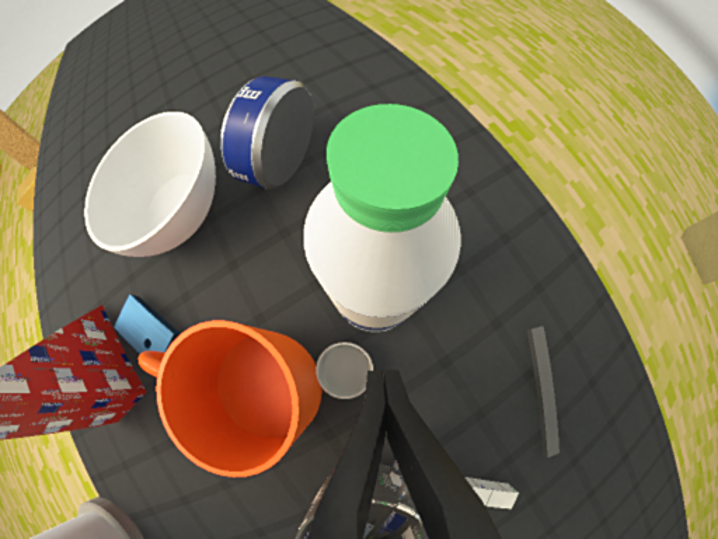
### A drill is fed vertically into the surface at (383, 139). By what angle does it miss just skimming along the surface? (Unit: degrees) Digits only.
90

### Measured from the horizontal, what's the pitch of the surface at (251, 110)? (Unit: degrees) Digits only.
18

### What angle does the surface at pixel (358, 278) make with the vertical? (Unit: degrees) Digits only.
27

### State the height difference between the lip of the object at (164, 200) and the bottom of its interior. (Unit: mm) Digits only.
61

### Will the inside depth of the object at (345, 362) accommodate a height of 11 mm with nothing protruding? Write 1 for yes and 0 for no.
1

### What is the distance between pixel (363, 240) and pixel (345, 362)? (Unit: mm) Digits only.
143

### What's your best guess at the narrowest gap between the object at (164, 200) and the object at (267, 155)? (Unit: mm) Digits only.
11

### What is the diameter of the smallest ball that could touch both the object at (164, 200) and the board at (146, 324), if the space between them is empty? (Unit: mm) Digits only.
36

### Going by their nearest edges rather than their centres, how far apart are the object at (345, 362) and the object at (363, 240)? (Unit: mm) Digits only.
12

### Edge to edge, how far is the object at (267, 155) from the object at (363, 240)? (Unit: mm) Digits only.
75

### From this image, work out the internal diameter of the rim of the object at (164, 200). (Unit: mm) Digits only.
117

